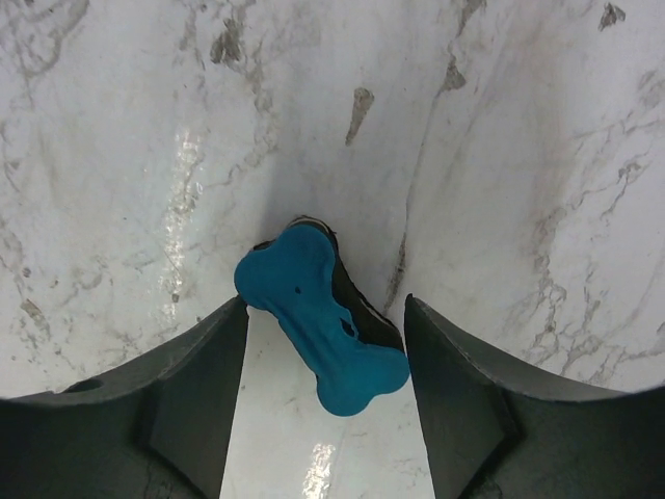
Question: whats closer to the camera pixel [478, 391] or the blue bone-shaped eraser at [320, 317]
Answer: pixel [478, 391]

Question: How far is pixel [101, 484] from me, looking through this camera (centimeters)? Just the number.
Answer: 6.1

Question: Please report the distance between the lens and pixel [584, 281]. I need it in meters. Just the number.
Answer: 0.169

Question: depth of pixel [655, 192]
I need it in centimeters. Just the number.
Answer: 16.2

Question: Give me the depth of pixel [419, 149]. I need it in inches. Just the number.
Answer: 6.0

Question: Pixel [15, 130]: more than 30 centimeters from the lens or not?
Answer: No.

